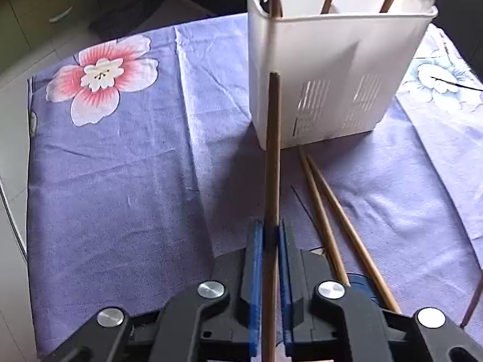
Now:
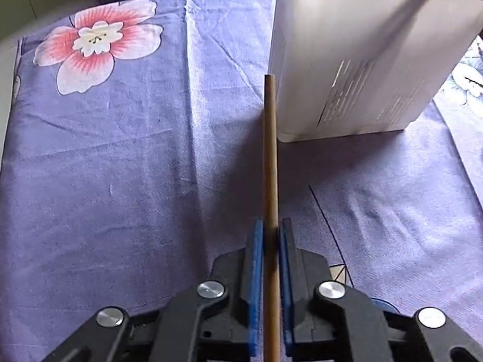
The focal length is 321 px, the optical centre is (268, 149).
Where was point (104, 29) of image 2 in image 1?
[107, 65]
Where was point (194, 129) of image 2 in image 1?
[193, 147]
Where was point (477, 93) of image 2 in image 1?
[443, 90]
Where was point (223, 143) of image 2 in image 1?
[217, 157]
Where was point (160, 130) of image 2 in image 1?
[165, 150]
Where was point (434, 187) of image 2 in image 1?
[402, 177]
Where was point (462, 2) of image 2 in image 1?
[400, 22]
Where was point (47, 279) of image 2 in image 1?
[80, 280]
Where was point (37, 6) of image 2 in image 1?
[32, 39]
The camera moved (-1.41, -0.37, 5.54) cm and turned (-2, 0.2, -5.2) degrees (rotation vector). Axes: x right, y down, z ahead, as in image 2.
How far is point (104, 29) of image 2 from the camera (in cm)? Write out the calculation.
Match in image 1: (107, 65)
Lens distortion: too large to triangulate
Depth by eye ≈ 33.1 cm
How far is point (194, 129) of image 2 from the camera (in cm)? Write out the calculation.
Match in image 1: (193, 147)
Lens distortion: small
Corrected for the turn = (193, 147) rotated by (2, -0.2, 5.2) degrees = (193, 129)
Shift in x = 193 - 194 = -1 px, too small to triangulate
Depth by eye ≈ 26.6 cm
